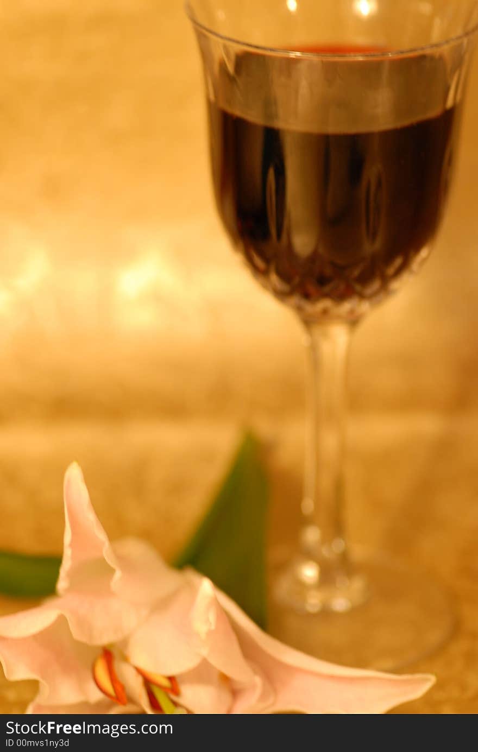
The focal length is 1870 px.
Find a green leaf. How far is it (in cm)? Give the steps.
Pixel: (236, 535)
Edge pixels: (232, 598), (245, 435)
Size in pixels = √((245 - 232)² + (598 - 435)²) = 164 px
Actual size ≈ 5.1 cm
Distance from the camera = focal length · actual size / size in pixels = 1870 · 5.1 / 164 = 58.2 cm
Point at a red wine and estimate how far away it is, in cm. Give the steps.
Pixel: (331, 204)
Edge pixels: (218, 204), (443, 201)
Size in pixels = √((443 - 218)² + (204 - 201)²) = 225 px
Actual size ≈ 6.4 cm
Distance from the camera = focal length · actual size / size in pixels = 1870 · 6.4 / 225 = 53.2 cm
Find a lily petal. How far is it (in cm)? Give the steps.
Pixel: (317, 678)
Edge pixels: (245, 654), (419, 696)
Size in pixels = √((419 - 245)² + (696 - 654)²) = 179 px
Actual size ≈ 4.8 cm
Distance from the camera = focal length · actual size / size in pixels = 1870 · 4.8 / 179 = 50.1 cm
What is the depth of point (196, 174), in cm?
72.4
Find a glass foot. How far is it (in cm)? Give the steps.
Pixel: (364, 615)
Edge pixels: (270, 612), (456, 619)
Size in pixels = √((456 - 270)² + (619 - 612)²) = 186 px
Actual size ≈ 5.9 cm
Distance from the camera = focal length · actual size / size in pixels = 1870 · 5.9 / 186 = 59.3 cm
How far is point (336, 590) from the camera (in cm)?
61.3
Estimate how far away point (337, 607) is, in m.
0.606
